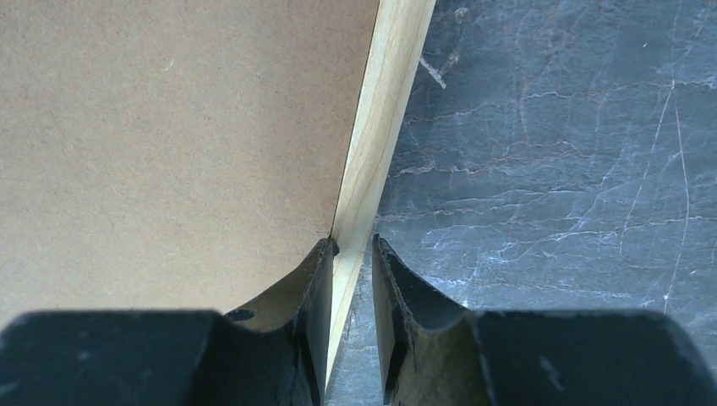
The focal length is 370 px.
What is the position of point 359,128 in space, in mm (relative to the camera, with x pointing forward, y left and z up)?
(127, -1, 26)

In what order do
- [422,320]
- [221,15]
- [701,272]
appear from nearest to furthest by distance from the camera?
1. [422,320]
2. [221,15]
3. [701,272]

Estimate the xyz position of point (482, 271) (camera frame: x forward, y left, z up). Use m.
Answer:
(0.172, -0.059, -0.032)

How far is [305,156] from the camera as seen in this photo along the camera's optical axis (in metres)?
0.139

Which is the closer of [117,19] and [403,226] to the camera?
[117,19]

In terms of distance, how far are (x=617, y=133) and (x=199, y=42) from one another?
0.488ft

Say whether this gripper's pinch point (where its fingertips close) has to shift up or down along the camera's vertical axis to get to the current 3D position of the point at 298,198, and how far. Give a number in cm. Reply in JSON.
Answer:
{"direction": "up", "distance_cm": 1.9}

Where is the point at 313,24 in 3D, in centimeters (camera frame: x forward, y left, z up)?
(11.4, 1.4, 5.6)

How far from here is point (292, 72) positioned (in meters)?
0.122

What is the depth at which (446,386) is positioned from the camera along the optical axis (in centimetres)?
4.3

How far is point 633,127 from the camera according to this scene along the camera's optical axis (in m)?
0.129

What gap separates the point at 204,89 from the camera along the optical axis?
0.418ft

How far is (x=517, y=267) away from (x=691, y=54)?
9.9cm

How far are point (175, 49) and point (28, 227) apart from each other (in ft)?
0.405

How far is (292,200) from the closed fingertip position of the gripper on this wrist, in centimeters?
3.1

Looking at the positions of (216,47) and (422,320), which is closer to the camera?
(422,320)

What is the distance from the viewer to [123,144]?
142 mm

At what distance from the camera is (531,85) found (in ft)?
0.407

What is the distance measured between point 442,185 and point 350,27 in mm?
69

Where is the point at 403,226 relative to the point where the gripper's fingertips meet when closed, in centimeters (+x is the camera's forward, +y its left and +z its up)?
(1.1, -2.2, 0.7)

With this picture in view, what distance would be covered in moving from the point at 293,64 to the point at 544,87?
8.6cm

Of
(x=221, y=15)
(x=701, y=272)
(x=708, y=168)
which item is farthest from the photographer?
(x=701, y=272)

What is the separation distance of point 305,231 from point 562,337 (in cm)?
13.4

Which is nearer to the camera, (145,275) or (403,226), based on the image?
(403,226)

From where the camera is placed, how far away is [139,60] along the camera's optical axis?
12.4 centimetres

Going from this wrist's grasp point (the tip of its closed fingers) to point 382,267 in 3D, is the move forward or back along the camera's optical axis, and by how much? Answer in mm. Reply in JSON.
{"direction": "back", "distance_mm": 41}

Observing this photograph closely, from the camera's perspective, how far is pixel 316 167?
141 millimetres
